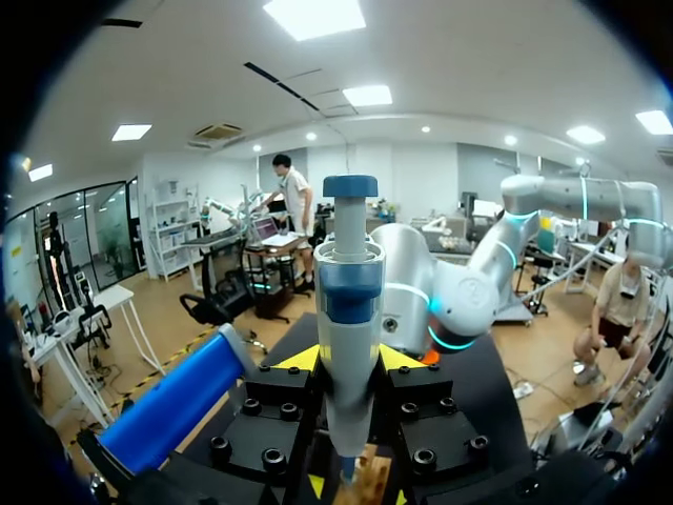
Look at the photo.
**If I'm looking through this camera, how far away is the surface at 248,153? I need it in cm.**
I'd estimate 497.6 cm.

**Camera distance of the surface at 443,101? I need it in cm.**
The depth is 240.3 cm.

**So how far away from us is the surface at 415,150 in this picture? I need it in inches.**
181.2 in.

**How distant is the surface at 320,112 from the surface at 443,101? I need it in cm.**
About 195.3 cm apart.

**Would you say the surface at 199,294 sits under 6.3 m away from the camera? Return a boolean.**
True

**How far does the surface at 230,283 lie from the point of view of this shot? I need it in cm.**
149.2 cm, roughly.

